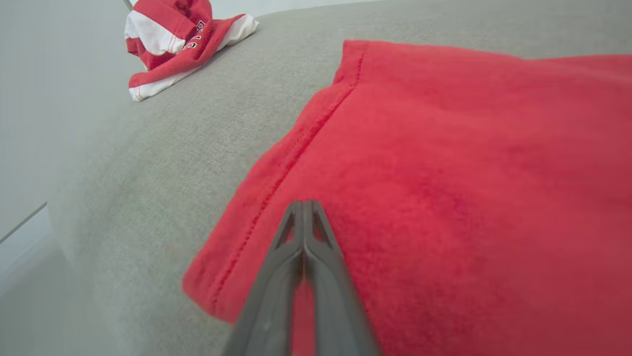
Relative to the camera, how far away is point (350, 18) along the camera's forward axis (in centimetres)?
30.0

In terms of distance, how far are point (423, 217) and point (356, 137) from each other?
5.9cm

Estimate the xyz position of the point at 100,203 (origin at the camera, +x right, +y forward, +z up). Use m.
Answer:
(-0.197, 0.236, -0.023)

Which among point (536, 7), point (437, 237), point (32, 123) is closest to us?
point (437, 237)

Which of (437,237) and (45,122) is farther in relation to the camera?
(45,122)

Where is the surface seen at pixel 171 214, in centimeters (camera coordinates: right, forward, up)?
(-10.0, 18.1, -2.5)

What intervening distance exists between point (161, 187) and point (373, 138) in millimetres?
168

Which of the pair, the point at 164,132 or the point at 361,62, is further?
the point at 164,132

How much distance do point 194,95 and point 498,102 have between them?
28.1cm

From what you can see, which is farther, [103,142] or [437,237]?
[103,142]

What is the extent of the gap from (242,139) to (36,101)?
0.999 meters

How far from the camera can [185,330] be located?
5.08 inches

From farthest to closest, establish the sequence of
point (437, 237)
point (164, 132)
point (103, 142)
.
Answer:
point (103, 142) → point (164, 132) → point (437, 237)

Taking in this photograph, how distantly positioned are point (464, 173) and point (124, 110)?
1.381ft

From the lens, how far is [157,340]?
0.439ft

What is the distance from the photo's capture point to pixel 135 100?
0.362m

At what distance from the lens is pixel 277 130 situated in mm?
194

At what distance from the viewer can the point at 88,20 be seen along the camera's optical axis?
826mm

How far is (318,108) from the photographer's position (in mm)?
169

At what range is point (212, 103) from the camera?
266 mm

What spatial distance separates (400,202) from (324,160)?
0.047 metres

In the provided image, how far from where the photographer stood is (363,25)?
0.272 m

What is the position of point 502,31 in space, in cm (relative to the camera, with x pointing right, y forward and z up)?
(13.1, 19.3, 10.3)
